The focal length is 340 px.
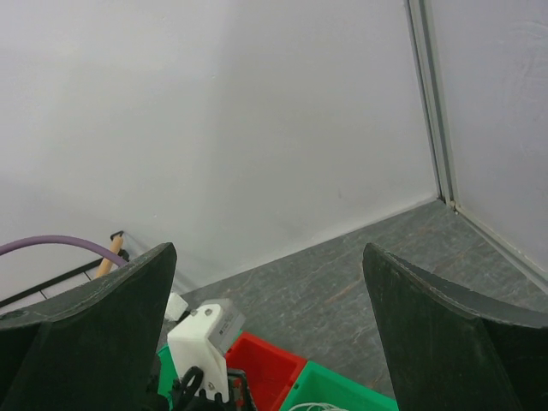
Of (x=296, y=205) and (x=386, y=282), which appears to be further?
(x=296, y=205)

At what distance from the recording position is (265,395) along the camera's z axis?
47.8 cm

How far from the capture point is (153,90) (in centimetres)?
58.1

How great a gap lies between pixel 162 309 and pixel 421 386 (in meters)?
0.095

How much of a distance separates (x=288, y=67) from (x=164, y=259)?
0.525 meters

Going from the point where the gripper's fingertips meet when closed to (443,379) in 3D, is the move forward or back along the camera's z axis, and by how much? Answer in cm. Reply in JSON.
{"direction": "back", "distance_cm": 6.8}

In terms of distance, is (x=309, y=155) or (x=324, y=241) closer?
(x=309, y=155)

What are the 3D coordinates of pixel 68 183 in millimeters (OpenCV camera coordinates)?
(-396, -44, 642)

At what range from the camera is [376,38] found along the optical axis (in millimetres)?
574

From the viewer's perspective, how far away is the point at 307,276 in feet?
2.150

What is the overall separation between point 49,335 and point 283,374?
1.474 ft

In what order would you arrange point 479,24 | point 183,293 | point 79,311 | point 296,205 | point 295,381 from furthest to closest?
1. point 183,293
2. point 296,205
3. point 479,24
4. point 295,381
5. point 79,311

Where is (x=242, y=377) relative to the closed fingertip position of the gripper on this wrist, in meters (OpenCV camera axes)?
(-0.021, 0.113, 0.112)

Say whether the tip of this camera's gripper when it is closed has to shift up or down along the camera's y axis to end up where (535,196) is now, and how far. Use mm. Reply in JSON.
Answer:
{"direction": "up", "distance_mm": 35}

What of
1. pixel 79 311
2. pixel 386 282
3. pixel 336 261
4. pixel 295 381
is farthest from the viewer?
pixel 336 261

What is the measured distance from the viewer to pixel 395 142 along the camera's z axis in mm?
666

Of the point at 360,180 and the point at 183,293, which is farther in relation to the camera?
the point at 183,293

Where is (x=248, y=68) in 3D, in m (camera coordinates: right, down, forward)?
(-0.041, -0.240, 0.579)

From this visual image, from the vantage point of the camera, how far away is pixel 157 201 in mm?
677

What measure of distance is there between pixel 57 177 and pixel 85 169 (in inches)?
2.19

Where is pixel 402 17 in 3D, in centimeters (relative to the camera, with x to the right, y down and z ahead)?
(22.1, -32.1, 56.3)

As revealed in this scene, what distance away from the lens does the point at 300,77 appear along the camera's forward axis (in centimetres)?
59.3

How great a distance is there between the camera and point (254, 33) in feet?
1.821

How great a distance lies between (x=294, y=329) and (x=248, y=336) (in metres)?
0.111

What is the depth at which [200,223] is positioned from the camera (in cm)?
70.7

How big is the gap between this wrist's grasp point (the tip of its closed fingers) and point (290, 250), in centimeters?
59.9

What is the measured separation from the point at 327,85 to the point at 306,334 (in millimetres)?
434
